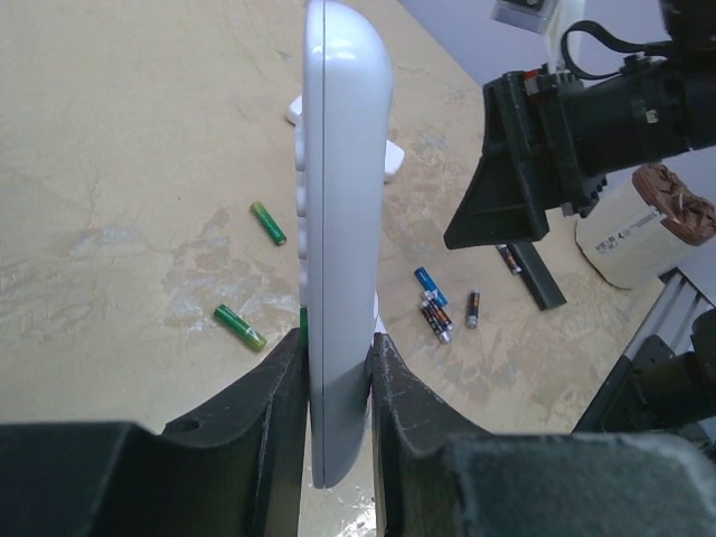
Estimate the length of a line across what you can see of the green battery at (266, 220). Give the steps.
Physical size ≈ 4.4 cm
Edge pixels: (254, 203), (283, 243)
Apparent size = √((283 - 254)² + (243 - 203)²) = 49 px
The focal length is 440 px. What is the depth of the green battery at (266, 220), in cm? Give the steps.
Distance = focal length · physical size / apparent size = 440 · 4.4 / 49 = 39.5 cm
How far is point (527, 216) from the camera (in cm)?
27.5
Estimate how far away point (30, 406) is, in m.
0.24
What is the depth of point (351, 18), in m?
0.08
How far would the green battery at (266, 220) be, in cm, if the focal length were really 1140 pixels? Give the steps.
Distance = focal length · physical size / apparent size = 1140 · 4.4 / 49 = 102.4 cm
